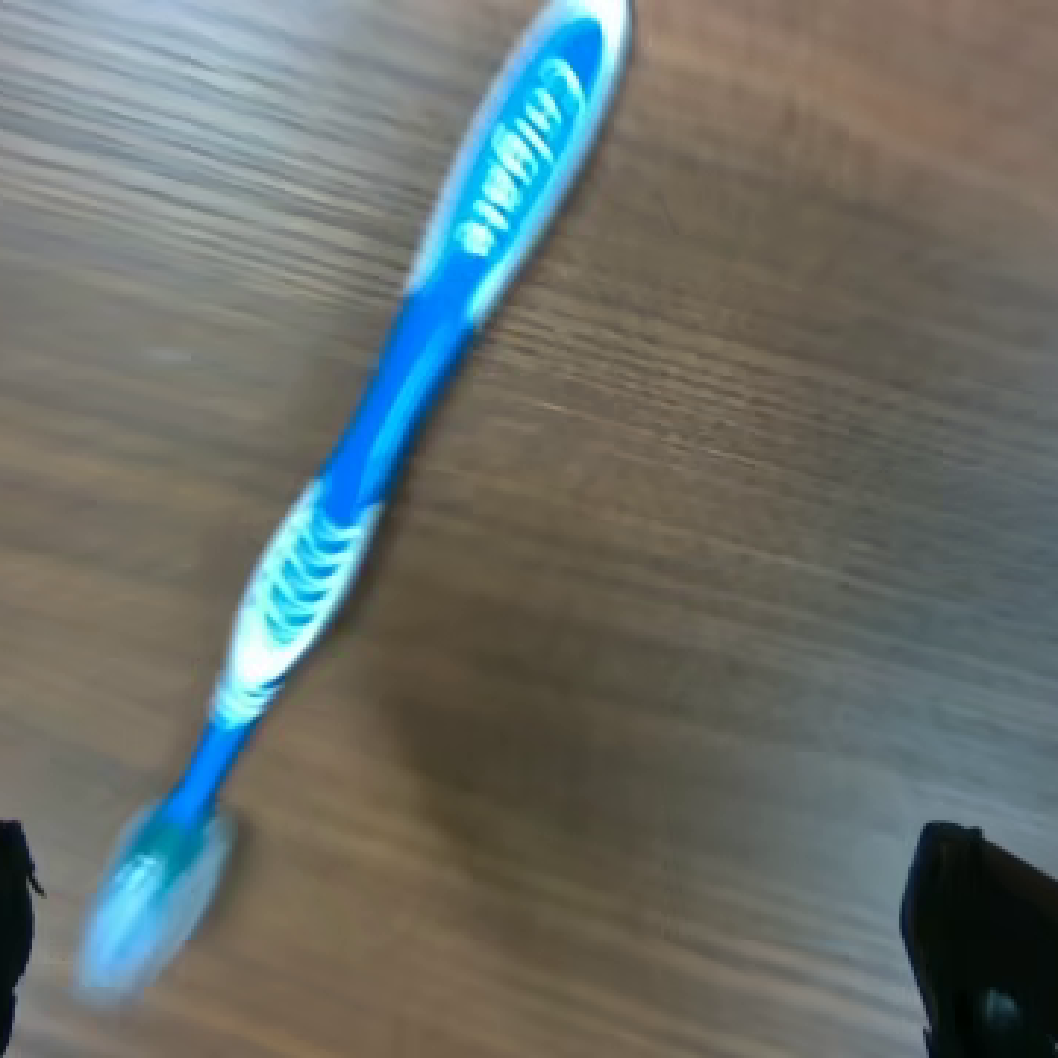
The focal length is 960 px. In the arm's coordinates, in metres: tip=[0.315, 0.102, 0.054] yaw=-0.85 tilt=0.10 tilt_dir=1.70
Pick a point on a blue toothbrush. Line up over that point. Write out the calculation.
Blue toothbrush: at (548, 98)
Going straight down, the gripper lands at: (504, 578)
Error right in the image: about 0.005 m
Error up in the image: about 0.072 m
Image right, in the arm's axes = (cos(yaw), sin(yaw)) = (cos(-0.85), sin(-0.85)) = (0.660, -0.751)
Image up, in the arm's axes = (-sin(yaw), cos(yaw)) = (0.751, 0.660)
Move = error right * image right + error up * image up = 0.005 * (0.660, -0.751) + 0.072 * (0.751, 0.660) = (0.057, 0.044) m
New position = tip + move = (0.315, 0.102) + (0.057, 0.044) = (0.372, 0.146) m
Distance to move = sqrt(0.057^2 + 0.044^2) = 0.072 m
Already lined up (within 0.02 m)? 0.072 >= 0.02, so no
